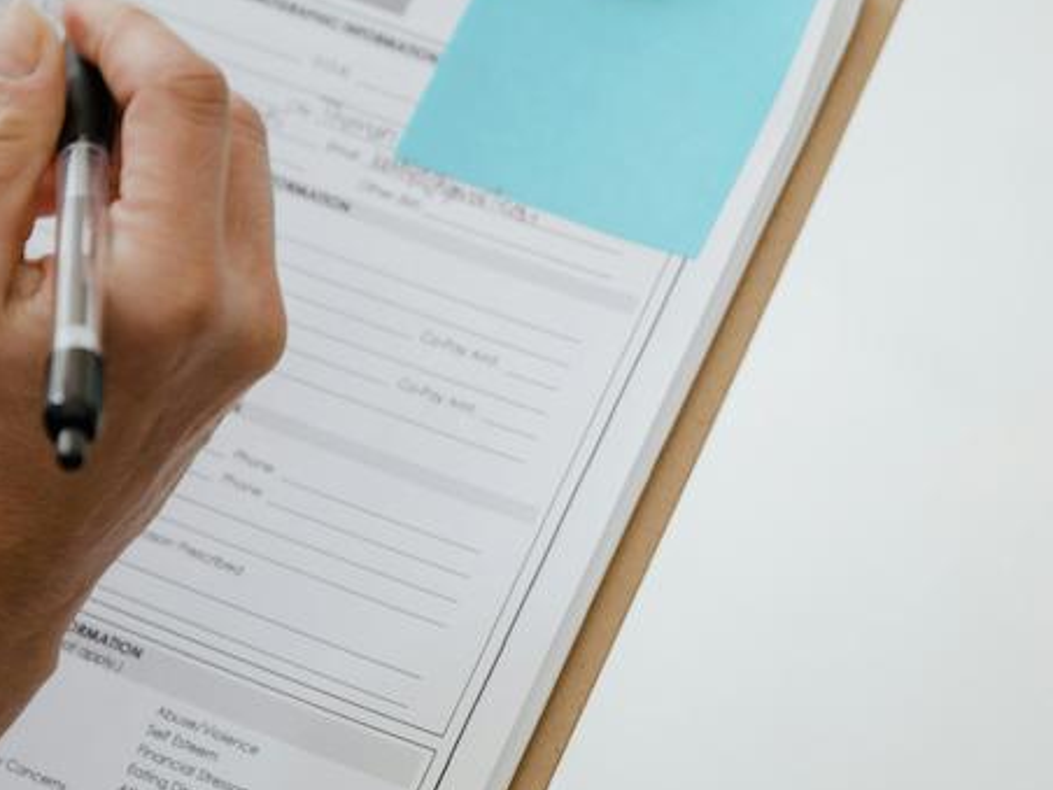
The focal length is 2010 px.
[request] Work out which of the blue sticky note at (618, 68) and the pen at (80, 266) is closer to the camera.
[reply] The pen.
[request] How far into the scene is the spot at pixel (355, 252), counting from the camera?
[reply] 0.492 m.
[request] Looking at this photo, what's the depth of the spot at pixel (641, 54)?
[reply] 0.496 m.
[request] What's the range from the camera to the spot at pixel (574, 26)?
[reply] 0.500 m.
